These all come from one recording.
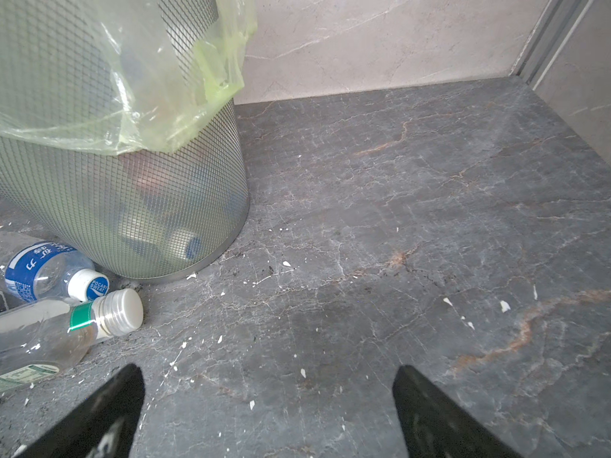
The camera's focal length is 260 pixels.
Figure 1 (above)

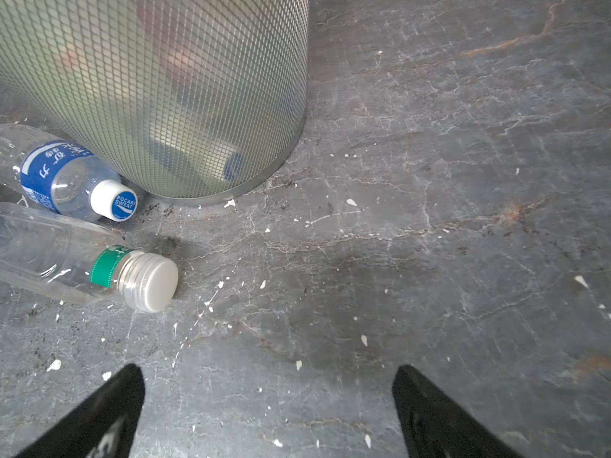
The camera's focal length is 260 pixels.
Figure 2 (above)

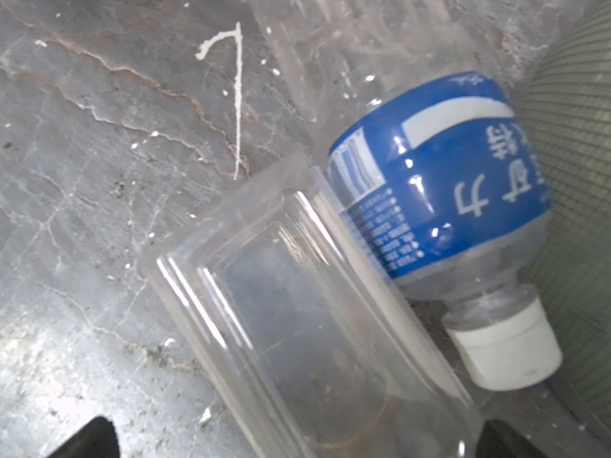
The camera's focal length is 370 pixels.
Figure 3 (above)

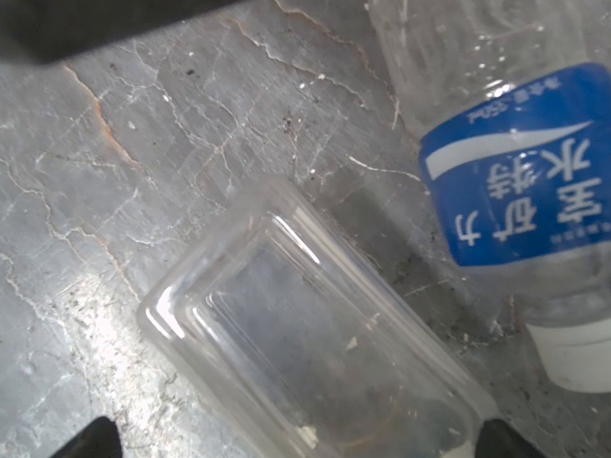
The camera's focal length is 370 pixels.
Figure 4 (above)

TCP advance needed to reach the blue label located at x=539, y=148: 41mm
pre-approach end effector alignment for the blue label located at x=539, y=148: 70mm to the right, then 57mm up
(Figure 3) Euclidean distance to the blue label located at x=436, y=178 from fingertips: 73mm
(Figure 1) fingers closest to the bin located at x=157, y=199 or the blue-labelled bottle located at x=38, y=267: the bin
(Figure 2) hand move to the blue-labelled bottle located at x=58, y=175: 172mm to the left, then 29mm up, then 149mm forward
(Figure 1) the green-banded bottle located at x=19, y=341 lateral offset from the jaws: 215mm to the left
